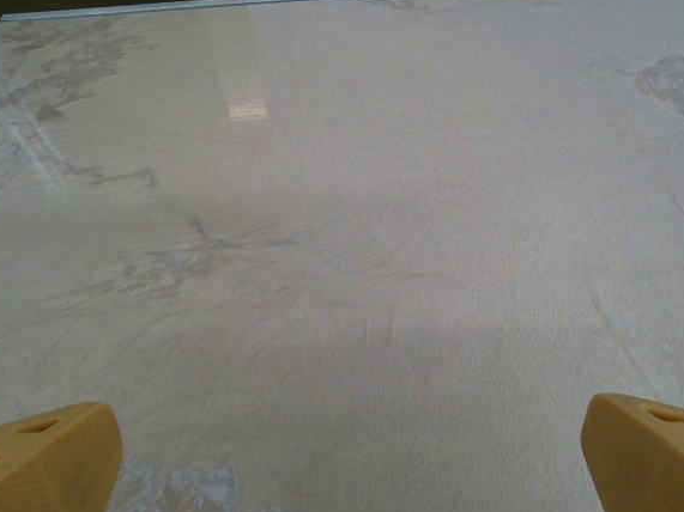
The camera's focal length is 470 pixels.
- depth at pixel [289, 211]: 225 millimetres
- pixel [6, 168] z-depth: 255 millimetres
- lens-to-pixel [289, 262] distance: 206 millimetres
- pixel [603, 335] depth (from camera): 178 millimetres
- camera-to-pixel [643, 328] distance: 179 millimetres
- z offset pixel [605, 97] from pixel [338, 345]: 92 millimetres
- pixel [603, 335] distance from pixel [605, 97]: 165 millimetres
